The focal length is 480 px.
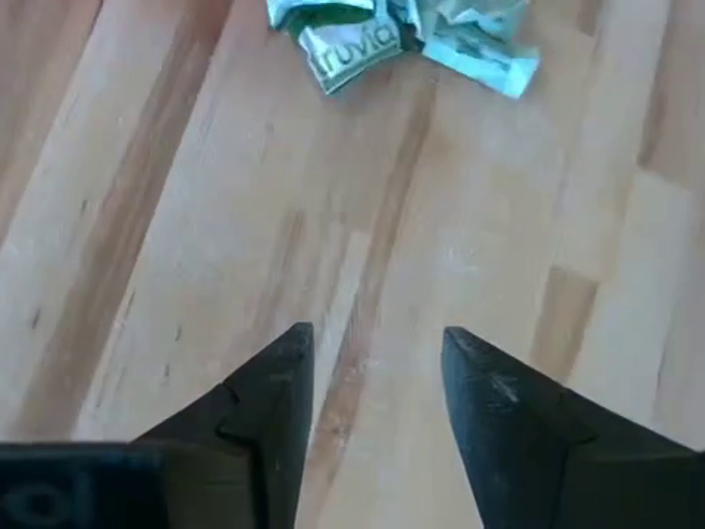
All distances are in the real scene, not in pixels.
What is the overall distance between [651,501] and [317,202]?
0.17 meters

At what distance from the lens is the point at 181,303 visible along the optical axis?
7.15 inches

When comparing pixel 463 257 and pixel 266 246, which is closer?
pixel 266 246

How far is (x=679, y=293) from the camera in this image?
262 millimetres

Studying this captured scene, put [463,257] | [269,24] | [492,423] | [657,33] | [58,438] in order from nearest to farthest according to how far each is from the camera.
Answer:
[492,423] < [58,438] < [269,24] < [463,257] < [657,33]

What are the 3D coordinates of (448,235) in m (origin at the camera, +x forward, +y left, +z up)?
(0.219, -0.044, 0.013)

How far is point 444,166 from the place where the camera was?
221 millimetres

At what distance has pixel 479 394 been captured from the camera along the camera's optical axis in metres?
0.09

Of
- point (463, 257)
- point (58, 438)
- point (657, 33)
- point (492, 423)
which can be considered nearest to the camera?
point (492, 423)

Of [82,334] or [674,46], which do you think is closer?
[82,334]

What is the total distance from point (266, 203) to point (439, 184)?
0.08 metres

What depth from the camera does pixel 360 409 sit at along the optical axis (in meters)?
0.20

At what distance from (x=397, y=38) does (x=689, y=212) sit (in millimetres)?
193

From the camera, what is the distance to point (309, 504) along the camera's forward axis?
0.631ft

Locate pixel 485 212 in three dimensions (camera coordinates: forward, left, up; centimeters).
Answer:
(22.6, -6.3, 2.5)

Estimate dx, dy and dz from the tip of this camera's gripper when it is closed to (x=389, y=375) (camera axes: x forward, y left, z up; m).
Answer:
(0.097, -0.009, -0.028)

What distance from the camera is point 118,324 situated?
174 mm

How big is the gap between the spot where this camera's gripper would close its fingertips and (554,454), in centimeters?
5.1

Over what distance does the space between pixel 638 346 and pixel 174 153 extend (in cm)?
24.5

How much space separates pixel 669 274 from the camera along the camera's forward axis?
26.0cm

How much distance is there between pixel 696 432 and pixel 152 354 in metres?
0.28

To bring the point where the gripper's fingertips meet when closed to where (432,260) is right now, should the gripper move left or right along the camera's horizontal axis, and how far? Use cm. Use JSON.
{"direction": "right", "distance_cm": 2.9}

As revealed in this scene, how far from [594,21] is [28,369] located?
0.31 meters

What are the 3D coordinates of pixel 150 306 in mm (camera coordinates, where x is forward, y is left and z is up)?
(178, 77, -16)

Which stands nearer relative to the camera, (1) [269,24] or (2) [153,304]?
(2) [153,304]

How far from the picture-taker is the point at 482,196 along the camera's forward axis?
0.742 ft

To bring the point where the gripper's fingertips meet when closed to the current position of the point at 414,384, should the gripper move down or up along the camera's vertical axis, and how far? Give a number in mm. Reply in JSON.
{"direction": "down", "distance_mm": 33}
